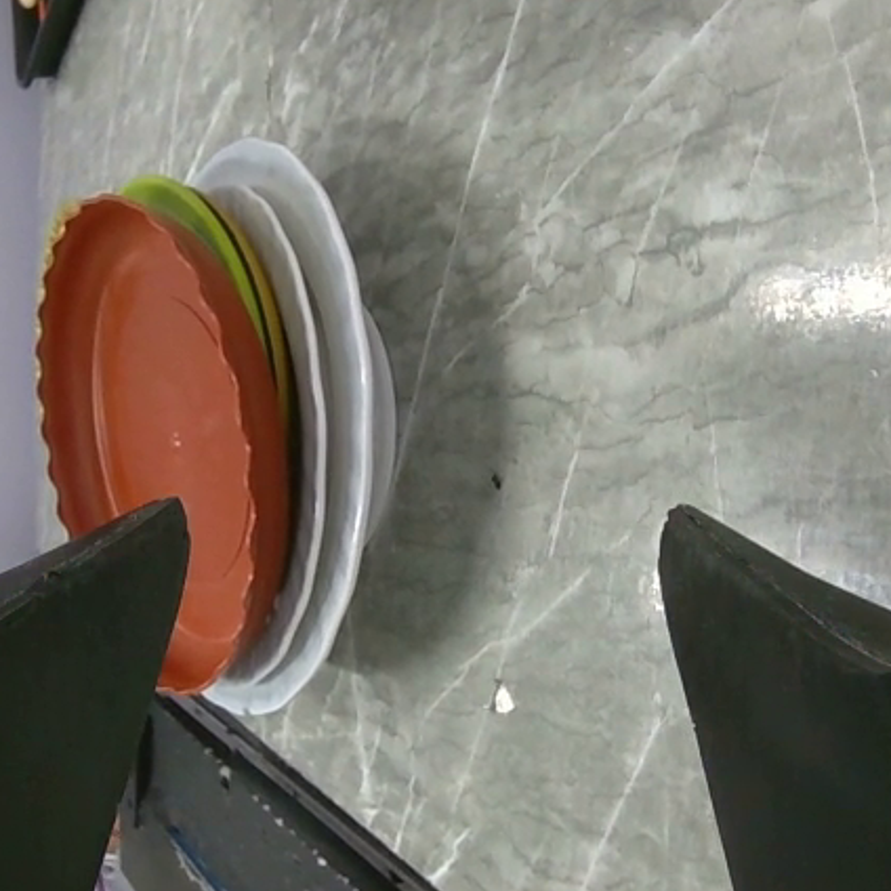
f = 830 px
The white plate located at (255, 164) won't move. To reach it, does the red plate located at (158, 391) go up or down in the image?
Up.
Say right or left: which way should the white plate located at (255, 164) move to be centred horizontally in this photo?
Right.
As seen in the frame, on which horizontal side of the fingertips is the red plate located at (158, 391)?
Left.
